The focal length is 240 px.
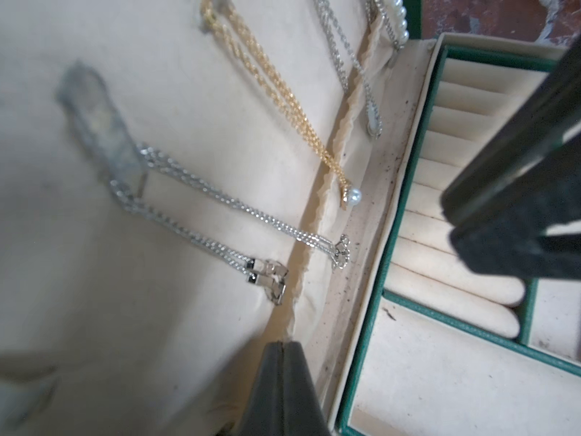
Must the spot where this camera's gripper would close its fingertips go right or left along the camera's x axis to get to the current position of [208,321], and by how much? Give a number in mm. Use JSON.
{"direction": "left", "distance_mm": 26}

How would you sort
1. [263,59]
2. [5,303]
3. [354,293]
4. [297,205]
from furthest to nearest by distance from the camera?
[354,293], [297,205], [263,59], [5,303]

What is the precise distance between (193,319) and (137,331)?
0.018 m

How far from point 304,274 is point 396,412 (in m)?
0.084

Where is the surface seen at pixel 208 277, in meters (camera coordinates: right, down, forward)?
(-0.028, 0.019, 0.081)

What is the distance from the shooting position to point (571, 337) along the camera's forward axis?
4.95 inches

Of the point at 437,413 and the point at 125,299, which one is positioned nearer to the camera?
the point at 125,299

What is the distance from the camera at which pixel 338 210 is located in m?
0.138

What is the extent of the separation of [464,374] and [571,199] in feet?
0.386

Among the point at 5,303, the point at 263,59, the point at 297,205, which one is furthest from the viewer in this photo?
the point at 297,205

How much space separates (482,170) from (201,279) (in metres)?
0.089

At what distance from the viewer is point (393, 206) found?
140 mm

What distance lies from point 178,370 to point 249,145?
2.87 inches

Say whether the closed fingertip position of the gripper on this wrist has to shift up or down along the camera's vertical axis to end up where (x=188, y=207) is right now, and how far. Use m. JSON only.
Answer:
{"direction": "up", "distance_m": 0.053}

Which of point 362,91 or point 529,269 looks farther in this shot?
point 362,91

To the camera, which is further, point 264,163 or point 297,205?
point 297,205

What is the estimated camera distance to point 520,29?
0.214 meters

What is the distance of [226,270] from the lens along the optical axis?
0.087 meters

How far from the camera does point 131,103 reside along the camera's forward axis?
0.167 feet

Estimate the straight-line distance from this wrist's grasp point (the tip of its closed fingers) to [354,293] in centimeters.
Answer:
5.7

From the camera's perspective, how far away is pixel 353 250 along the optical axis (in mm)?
142

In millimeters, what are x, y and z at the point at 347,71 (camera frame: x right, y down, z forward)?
(27, -66, 117)

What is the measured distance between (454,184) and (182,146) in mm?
80

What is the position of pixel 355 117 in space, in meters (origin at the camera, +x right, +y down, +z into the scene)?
(0.033, -0.048, 0.125)

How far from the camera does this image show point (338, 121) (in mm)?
123

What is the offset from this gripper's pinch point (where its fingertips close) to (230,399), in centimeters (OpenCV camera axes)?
(-2.2, 2.1, 0.6)

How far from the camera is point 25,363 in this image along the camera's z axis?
48 millimetres
